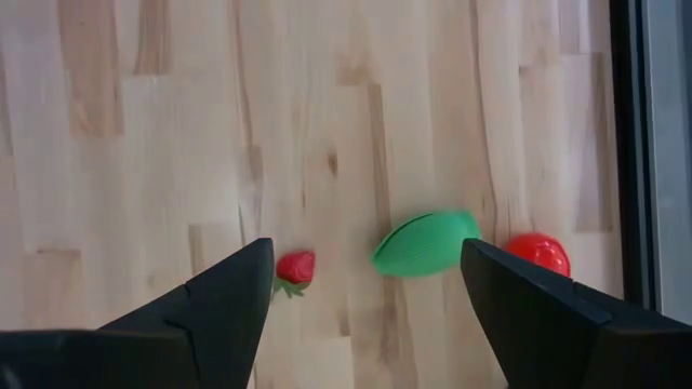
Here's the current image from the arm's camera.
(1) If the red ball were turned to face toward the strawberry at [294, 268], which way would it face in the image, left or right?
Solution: left
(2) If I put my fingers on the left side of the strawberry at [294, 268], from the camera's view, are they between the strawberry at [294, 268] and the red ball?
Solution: no
